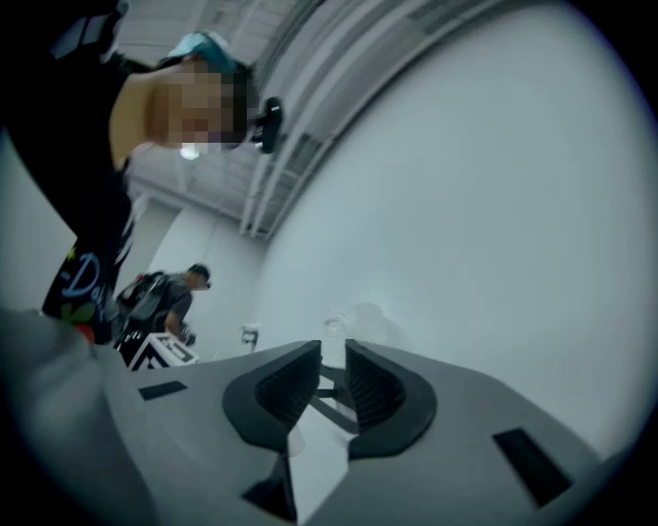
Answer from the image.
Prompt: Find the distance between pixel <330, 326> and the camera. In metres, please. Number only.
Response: 0.246

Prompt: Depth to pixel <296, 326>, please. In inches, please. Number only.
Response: 22.7

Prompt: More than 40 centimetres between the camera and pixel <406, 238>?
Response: no

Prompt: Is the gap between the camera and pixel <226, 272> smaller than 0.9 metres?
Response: no

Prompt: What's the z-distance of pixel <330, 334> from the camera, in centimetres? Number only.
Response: 23.8

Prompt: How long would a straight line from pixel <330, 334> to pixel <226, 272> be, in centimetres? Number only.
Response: 219.5

